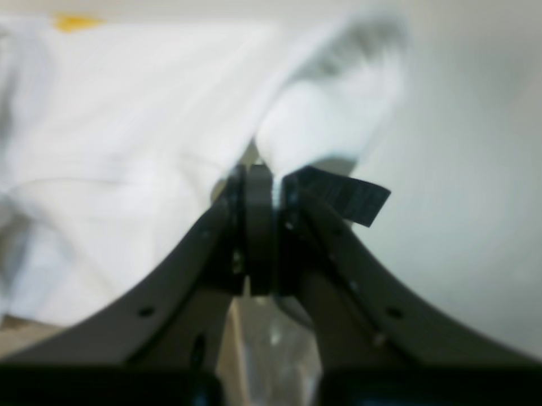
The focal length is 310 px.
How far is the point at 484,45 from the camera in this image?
0.179 metres

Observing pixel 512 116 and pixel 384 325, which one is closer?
pixel 384 325

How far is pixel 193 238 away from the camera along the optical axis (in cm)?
8.3

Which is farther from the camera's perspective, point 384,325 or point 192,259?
point 192,259

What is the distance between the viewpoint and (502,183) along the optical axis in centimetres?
18.5

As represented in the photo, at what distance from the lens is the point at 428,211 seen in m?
0.192

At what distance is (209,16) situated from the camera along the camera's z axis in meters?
0.189

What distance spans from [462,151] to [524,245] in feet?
0.237

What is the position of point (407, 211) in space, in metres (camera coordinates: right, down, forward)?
(0.088, 0.005, 0.193)

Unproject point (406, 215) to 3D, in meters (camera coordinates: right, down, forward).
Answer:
(0.087, 0.008, 0.193)

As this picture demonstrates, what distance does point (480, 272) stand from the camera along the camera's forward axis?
0.626 ft

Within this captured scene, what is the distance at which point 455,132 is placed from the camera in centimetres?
18.6

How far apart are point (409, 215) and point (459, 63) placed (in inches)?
3.83

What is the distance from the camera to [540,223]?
0.184 meters

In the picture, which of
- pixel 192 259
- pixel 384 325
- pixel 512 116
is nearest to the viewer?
pixel 384 325

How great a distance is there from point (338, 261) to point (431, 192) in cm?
14.8

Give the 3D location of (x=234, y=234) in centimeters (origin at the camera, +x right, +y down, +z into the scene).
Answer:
(-1.1, 0.9, 9.4)

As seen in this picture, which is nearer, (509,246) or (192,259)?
(192,259)

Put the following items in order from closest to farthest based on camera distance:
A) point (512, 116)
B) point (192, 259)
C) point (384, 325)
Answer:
1. point (384, 325)
2. point (192, 259)
3. point (512, 116)

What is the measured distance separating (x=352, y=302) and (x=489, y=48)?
0.200 meters

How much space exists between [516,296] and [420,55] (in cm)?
16.5

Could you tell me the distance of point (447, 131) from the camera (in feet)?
0.610

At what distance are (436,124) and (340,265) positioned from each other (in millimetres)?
158
